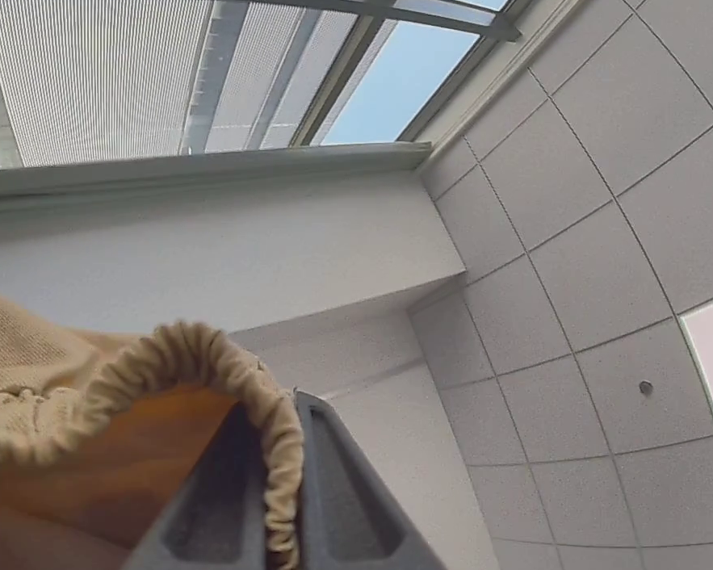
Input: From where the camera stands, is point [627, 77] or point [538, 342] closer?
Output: Point [627, 77].
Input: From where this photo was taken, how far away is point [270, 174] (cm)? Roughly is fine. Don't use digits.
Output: Two hundred eighteen centimetres.
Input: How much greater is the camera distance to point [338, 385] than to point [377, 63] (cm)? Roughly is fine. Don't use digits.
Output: Ninety-one centimetres.
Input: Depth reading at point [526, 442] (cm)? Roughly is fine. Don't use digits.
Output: Two hundred sixty-two centimetres.
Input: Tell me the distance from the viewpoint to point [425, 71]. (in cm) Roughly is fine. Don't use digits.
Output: Two hundred seventeen centimetres.
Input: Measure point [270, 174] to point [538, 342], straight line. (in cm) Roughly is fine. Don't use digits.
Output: One hundred eighty-three centimetres.
